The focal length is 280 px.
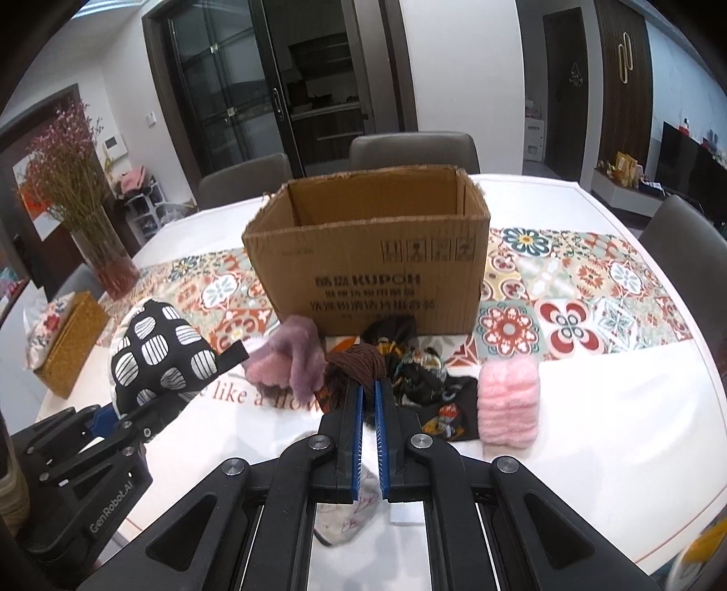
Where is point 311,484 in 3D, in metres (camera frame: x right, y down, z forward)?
(-0.014, 0.044, 0.062)

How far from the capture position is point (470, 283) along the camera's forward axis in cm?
25.9

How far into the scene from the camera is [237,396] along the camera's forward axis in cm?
30.8

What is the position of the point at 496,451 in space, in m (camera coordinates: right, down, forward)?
(0.122, 0.130, 0.222)

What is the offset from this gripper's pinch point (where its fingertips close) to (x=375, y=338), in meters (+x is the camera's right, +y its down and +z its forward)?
(0.007, -0.011, 0.166)

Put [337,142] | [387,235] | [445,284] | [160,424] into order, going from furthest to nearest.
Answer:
[337,142], [445,284], [387,235], [160,424]

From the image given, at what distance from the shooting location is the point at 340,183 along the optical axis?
343mm

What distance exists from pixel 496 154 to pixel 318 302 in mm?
1516

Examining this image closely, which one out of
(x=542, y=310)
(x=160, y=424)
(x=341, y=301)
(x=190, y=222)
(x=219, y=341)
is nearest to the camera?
(x=160, y=424)

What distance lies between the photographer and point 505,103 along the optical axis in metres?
1.030

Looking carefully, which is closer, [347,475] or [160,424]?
[347,475]

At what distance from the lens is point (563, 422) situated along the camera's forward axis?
223 mm

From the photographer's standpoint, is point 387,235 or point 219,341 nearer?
point 387,235

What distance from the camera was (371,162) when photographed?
0.732 m

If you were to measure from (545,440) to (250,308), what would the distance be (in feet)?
1.424

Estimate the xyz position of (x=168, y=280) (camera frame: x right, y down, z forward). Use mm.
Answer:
(-477, -79, 544)

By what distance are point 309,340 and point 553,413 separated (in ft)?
0.908

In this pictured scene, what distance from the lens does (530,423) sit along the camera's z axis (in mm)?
191

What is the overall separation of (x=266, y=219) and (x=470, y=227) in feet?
0.733

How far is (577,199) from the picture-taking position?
1.771 ft

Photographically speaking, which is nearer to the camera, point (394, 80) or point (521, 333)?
point (521, 333)

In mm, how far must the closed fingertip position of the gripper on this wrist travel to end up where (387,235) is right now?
146

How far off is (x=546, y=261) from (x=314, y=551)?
0.503 meters

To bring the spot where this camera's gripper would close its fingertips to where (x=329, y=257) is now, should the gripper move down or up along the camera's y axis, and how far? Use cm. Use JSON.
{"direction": "up", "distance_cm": 8.9}

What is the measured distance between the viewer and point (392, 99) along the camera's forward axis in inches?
49.18

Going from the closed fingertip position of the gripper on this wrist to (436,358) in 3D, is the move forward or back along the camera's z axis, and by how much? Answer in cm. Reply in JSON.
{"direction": "forward", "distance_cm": 12.3}

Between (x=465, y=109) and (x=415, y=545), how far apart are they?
5.365ft
